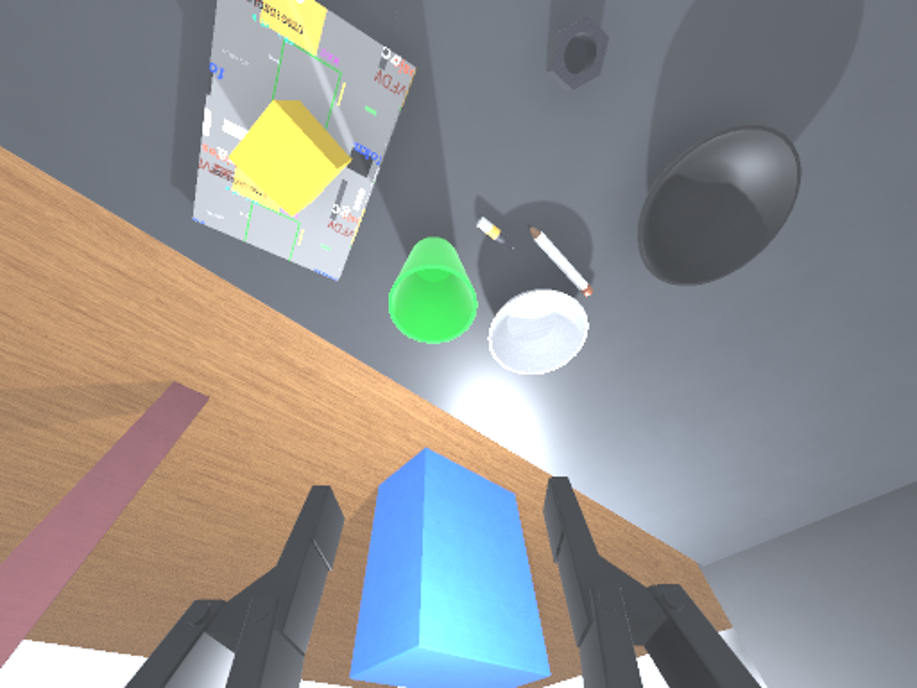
How much more must the gripper move forward for its fingers to be level with the book at (330,88)? Measure in m.
=> 0.277 m.
Is the bowl at (719,205) beyond where the jaws end up after a 0.5 m advance along their pointing direction? (yes/no)
=> No.
Do we move right or left to line up with the book at (330,88)?
=> Left.
From the camera, how far is the pencil at (561,260)? Measure in m.
=> 0.369 m.
